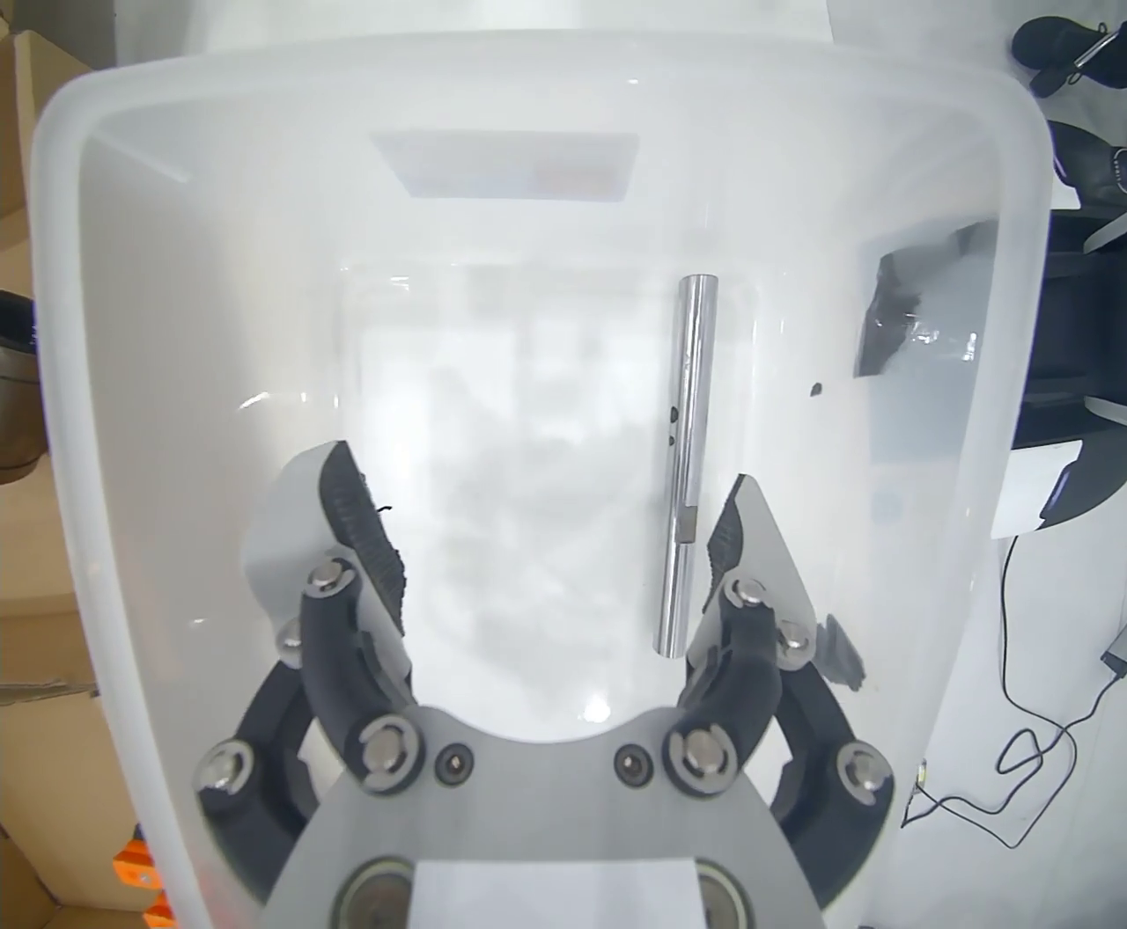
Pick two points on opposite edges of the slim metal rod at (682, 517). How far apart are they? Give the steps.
Actual span ~ 16.3 cm
Edges: (674, 658), (698, 275)
Apparent span = sqrt((698 - 674)**2 + (658 - 275)**2) = 384 px
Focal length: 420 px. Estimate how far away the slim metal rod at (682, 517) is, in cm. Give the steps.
Distance = focal length * actual span / apparent span = 420 * 16.3 / 384 = 17.8 cm
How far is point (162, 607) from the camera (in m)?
0.114
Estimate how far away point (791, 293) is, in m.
0.159
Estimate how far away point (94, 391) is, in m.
0.094
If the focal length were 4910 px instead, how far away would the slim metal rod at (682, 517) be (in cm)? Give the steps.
Distance = focal length * actual span / apparent span = 4910 * 16.3 / 384 = 208.4 cm
